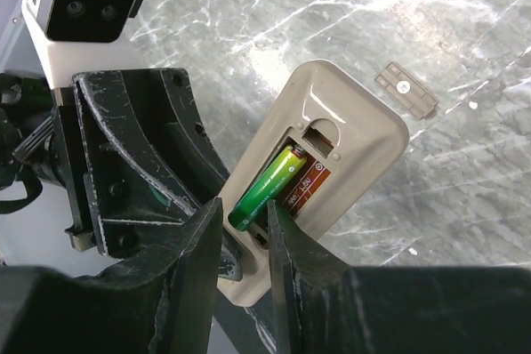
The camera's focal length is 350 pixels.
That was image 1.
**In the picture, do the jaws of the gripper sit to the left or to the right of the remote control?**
Left.

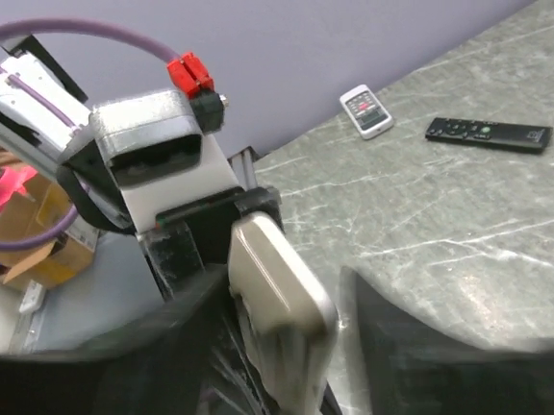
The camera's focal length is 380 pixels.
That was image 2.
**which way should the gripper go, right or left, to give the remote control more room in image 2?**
Left.

